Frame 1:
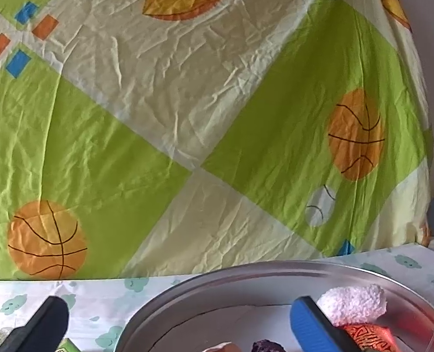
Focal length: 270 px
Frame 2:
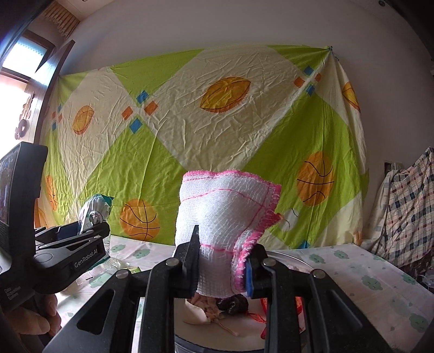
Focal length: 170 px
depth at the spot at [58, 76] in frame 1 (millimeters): 326
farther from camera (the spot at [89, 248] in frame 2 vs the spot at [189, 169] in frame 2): spot at [189, 169] in frame 2
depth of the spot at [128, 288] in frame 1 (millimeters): 364
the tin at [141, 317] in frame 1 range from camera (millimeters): 198
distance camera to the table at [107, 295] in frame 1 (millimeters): 343
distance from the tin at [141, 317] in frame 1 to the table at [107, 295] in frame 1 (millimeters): 183
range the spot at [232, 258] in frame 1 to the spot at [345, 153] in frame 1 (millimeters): 269
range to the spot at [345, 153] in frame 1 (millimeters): 432
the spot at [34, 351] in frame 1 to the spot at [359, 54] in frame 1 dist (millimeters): 576
